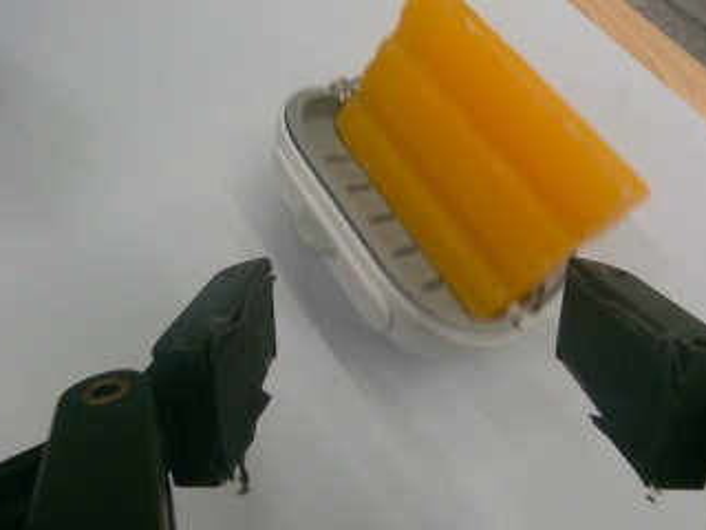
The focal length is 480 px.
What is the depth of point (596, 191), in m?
0.152
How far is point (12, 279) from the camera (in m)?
0.212
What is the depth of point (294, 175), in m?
0.187
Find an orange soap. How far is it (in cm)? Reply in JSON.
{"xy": [501, 182], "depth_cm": 16.8}
